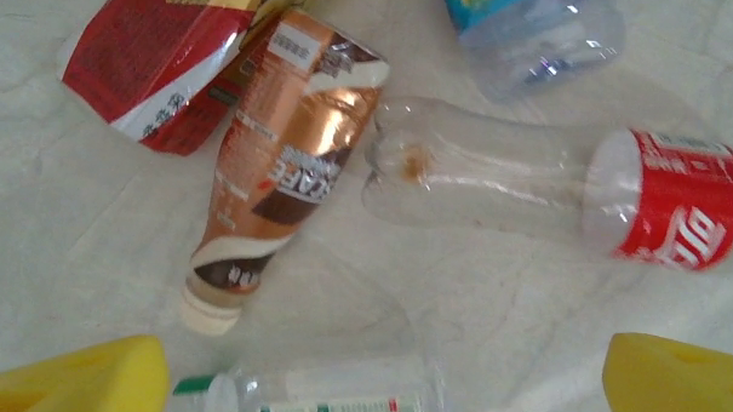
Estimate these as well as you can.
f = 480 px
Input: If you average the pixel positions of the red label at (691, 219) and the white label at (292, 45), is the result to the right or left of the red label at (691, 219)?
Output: left
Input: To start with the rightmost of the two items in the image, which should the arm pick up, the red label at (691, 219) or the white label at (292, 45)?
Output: the red label
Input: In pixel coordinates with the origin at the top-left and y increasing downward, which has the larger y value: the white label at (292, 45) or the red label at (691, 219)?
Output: the red label
